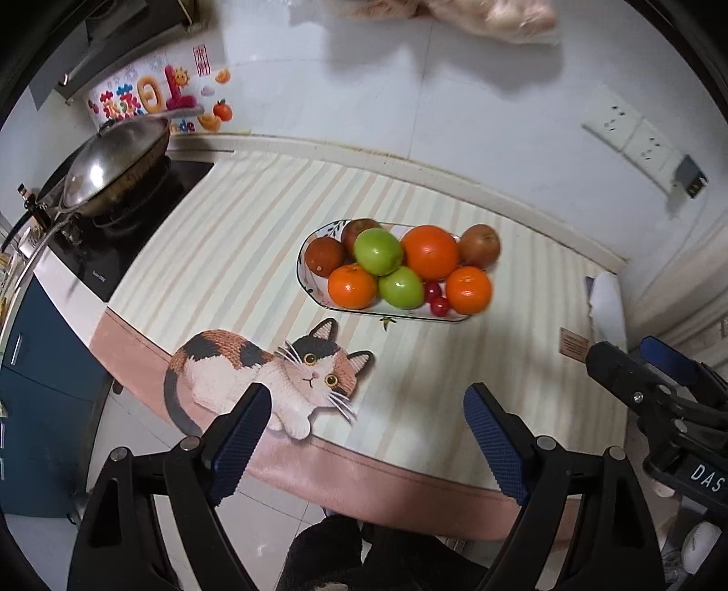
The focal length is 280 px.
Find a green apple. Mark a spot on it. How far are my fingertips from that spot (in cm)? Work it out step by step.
Where the fingertips would meet: at (365, 380), depth ≈ 13.1 cm
Green apple: at (377, 251), depth ≈ 31.6 cm
Ahead = object depth - fingertip depth = 31.6 - 13.1 = 18.5 cm
Right of the fingertips ≈ 1.4 cm
Down from the fingertips ≈ -10.0 cm
Straight-line distance = √(ahead² + right² + down²) = √(18.5² + 1.4² + (-10.0)²) = 21.1 cm
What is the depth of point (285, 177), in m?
0.505
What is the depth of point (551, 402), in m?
0.331
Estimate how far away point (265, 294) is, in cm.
38.7
